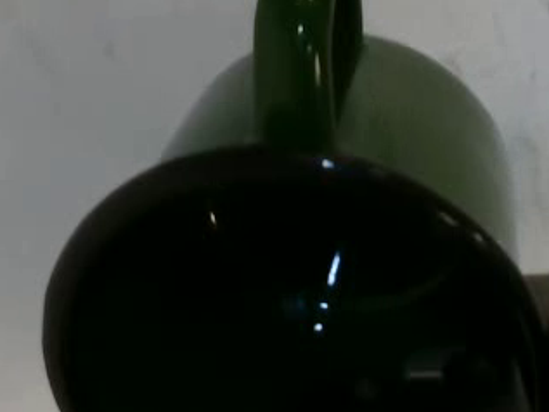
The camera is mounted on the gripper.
How far is the surface at (177, 18) from where the picture was taken? 30.2 cm
Find the distance between the surface at (2, 239) and the camera. 31.9 cm
Judge whether the surface at (146, 11) lies more than 20 cm away from the camera. yes
What's the depth of the surface at (44, 144) in this frame? 31.5 cm
please estimate depth for the surface at (116, 146) 30.8 cm
